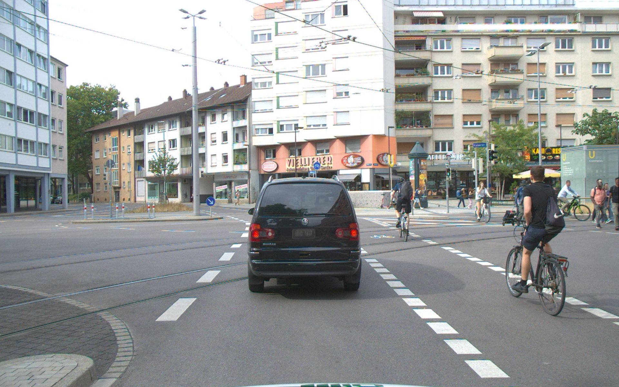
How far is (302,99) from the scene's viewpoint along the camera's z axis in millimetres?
61194

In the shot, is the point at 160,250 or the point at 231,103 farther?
the point at 231,103

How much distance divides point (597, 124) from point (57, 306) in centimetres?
5117

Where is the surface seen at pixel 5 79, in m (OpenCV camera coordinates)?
(-27.60, -9.44, 46.44)

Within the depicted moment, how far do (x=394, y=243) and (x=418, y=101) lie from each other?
4515 cm

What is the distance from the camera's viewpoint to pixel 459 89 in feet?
194

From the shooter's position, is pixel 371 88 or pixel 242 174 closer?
pixel 371 88

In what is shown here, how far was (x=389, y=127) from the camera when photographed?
4887 centimetres

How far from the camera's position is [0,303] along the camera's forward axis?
7.61m

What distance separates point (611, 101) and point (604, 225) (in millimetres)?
47135

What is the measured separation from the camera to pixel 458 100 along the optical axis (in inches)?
2325

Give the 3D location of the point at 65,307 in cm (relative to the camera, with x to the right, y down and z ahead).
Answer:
(-344, 155, 720)

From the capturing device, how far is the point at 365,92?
54994 mm

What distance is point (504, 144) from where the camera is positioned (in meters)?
45.7

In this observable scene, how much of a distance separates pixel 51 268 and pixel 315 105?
1912 inches

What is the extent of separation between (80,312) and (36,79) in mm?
52598

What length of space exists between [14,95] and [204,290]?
47.7 meters

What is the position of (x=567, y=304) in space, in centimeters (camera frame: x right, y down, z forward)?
(311, 134, 641)

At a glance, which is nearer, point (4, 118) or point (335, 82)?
point (4, 118)

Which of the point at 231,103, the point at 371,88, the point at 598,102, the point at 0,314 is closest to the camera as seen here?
the point at 0,314

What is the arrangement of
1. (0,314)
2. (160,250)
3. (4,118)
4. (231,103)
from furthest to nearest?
(231,103) → (4,118) → (160,250) → (0,314)

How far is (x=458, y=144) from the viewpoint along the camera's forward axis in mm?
59046

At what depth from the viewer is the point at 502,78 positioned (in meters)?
57.6
